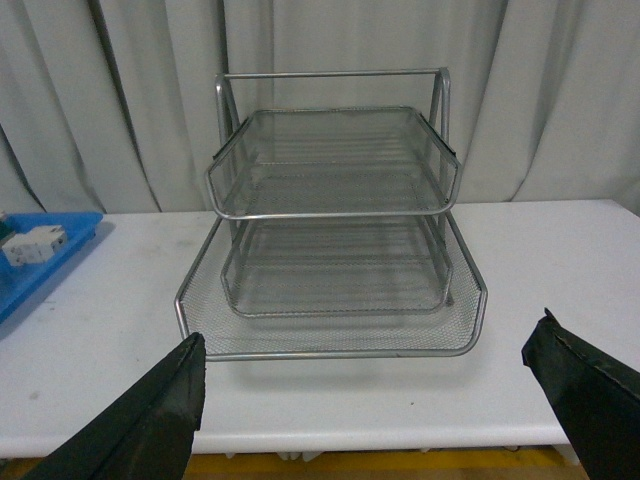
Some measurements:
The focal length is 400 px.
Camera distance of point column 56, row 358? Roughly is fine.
Around 18 inches.

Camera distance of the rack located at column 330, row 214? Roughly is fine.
Around 15 inches.

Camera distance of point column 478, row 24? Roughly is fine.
Around 23 inches.

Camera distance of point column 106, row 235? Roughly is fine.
Around 28 inches.

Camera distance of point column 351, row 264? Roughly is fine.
Around 24 inches.

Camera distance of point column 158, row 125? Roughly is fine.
Around 26 inches.

